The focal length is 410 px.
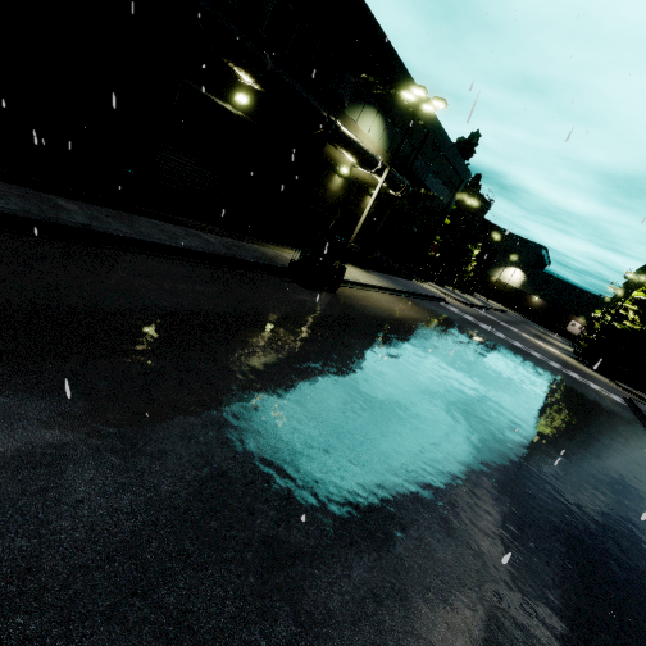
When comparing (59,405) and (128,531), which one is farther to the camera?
(59,405)

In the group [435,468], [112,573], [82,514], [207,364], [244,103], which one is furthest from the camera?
[244,103]

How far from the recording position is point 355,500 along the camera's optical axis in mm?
5318

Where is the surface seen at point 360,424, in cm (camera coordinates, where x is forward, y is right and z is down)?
(733, 64, 177)

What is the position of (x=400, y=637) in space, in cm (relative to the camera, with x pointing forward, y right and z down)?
(384, 68, 282)

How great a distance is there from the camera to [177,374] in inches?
233

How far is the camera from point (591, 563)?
269 inches

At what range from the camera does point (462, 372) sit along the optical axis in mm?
14955

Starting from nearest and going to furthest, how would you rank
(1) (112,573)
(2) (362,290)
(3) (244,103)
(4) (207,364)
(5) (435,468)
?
(1) (112,573), (4) (207,364), (5) (435,468), (3) (244,103), (2) (362,290)

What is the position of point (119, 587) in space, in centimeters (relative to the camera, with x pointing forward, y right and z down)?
(300, -150, 194)

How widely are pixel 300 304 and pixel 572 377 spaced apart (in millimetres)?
24852

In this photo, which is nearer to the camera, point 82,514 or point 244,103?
point 82,514

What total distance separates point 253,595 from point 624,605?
5.76 m

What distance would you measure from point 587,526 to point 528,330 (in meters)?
56.8

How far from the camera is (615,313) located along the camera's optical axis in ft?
141

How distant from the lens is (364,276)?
25.7 m

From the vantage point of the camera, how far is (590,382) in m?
32.1

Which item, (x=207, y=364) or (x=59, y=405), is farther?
(x=207, y=364)

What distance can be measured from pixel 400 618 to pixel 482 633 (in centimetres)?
100

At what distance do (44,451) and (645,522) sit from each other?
1187 centimetres

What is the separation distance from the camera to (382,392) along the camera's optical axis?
9284 mm

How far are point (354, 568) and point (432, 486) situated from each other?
2.67 metres

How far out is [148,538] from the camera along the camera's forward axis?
11.3 feet
